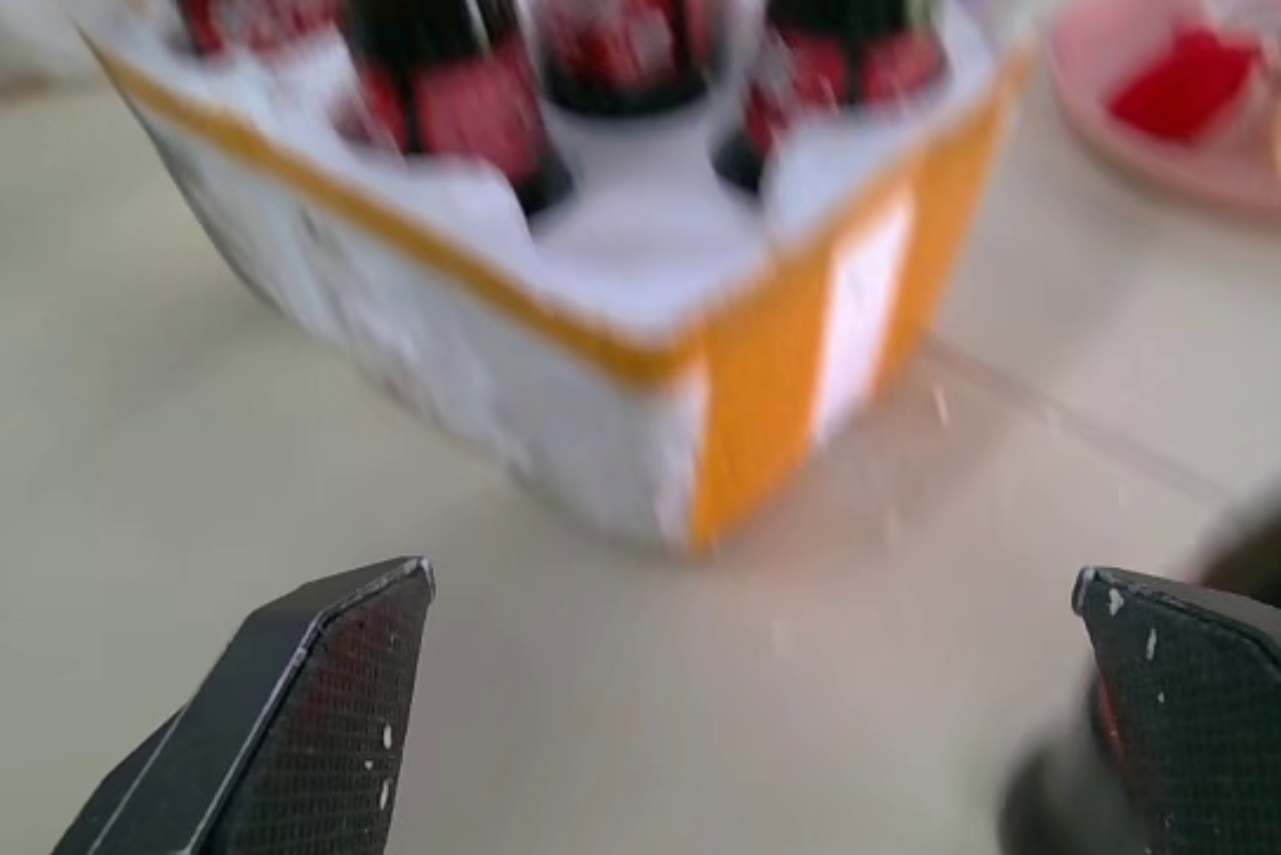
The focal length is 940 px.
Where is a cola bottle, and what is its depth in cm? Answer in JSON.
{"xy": [436, 43], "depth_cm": 24.4}
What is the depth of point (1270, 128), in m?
0.368
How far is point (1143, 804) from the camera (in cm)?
8.9
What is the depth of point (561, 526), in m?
0.294
